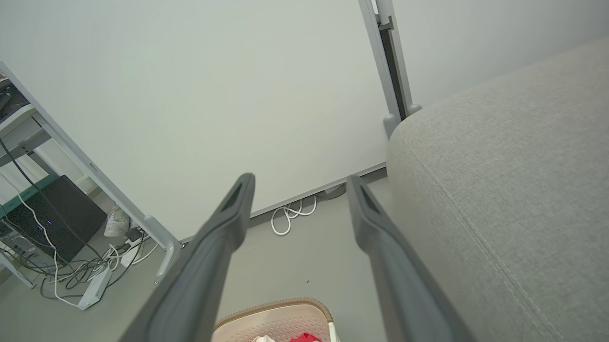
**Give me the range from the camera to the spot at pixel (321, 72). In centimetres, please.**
In this image, the depth of the spot at pixel (321, 72) is roughly 64.5 cm.

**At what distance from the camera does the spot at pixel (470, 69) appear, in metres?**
Relative to the camera, the spot at pixel (470, 69) sits at a depth of 0.651 m.

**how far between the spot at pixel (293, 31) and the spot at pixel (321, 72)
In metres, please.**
Between the spot at pixel (293, 31) and the spot at pixel (321, 72), the distance is 0.126 m.

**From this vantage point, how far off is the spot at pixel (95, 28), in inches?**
The estimated depth of the spot at pixel (95, 28) from the camera is 22.2 in.

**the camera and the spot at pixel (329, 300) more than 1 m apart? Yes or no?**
no

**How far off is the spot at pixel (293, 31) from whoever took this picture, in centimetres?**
The spot at pixel (293, 31) lies at roughly 59.2 cm from the camera.

